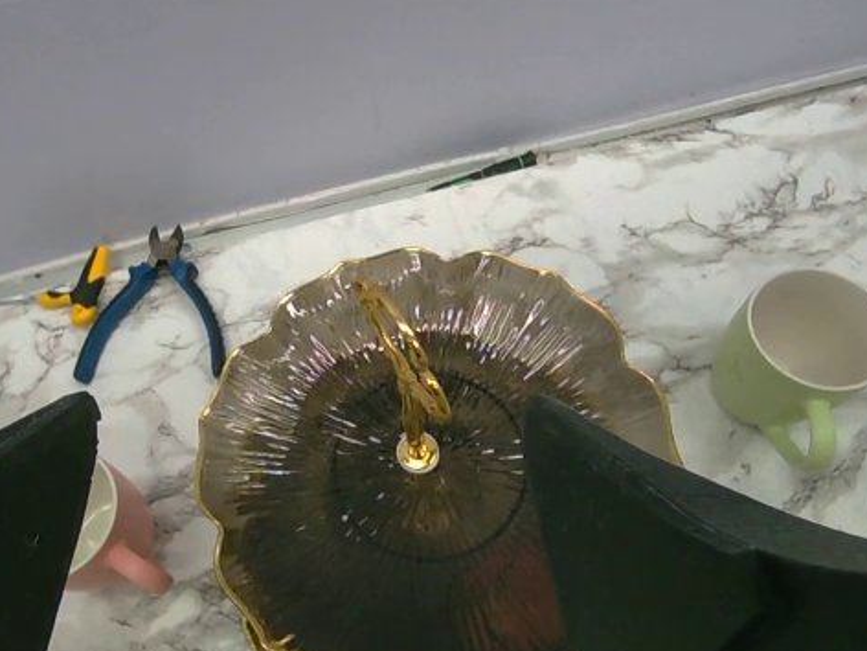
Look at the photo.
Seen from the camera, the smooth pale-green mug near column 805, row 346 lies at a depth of 46.7 centimeters.
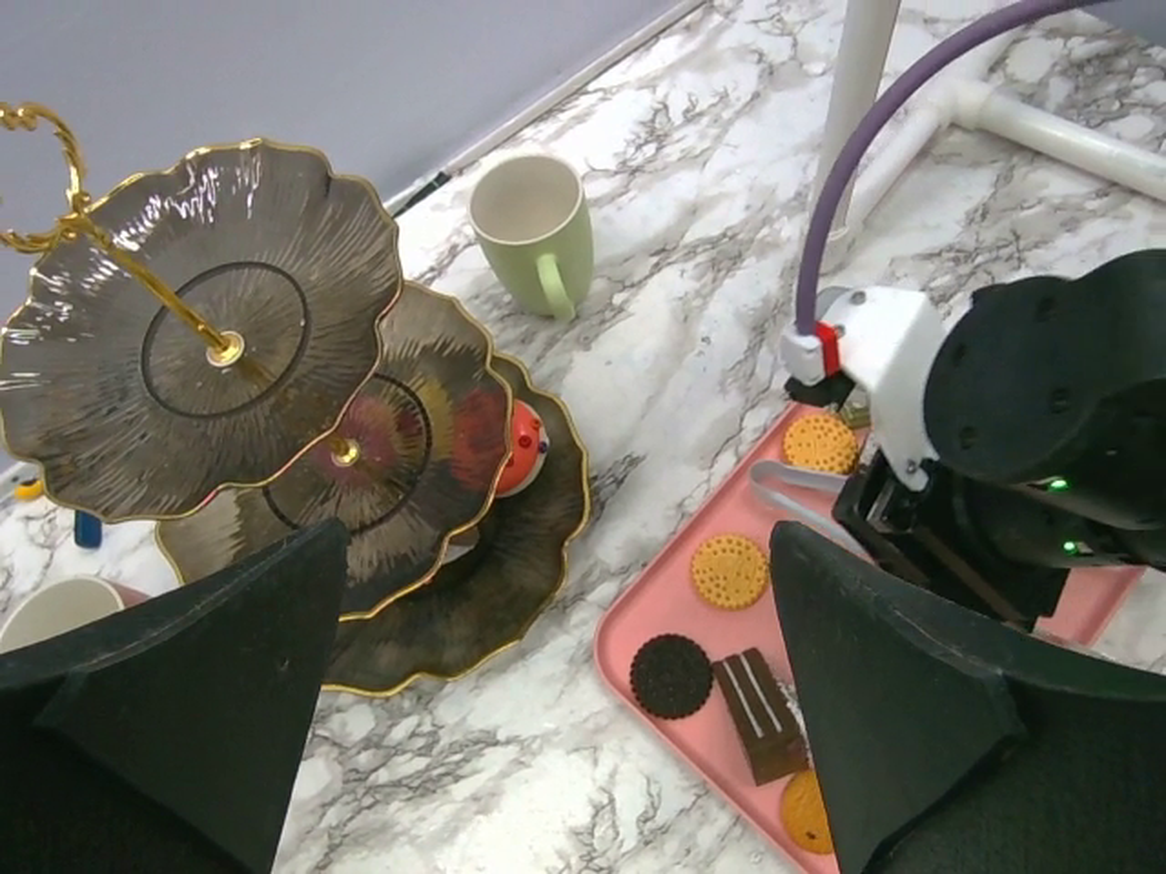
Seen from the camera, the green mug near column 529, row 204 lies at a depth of 52.3 centimeters.
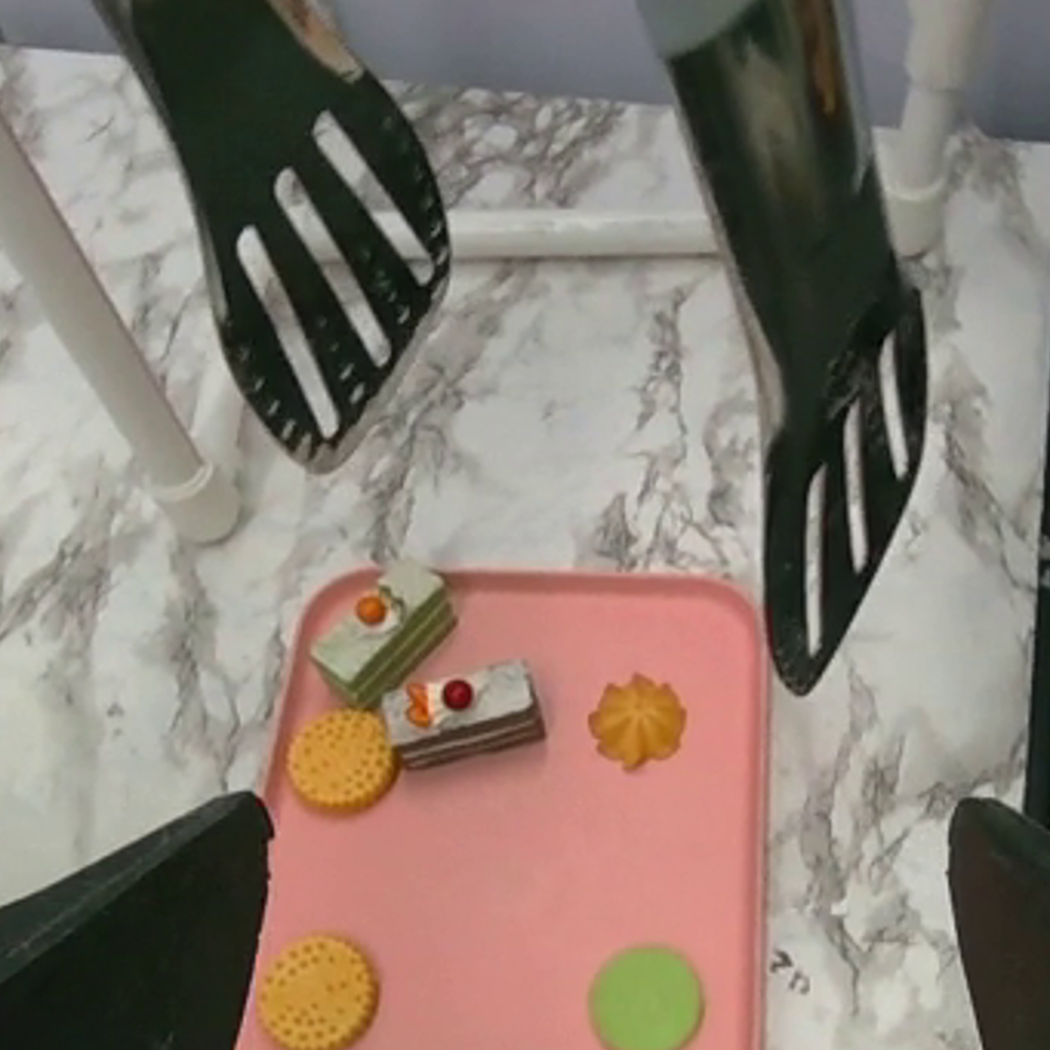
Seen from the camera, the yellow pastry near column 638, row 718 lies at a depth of 54.1 centimeters.
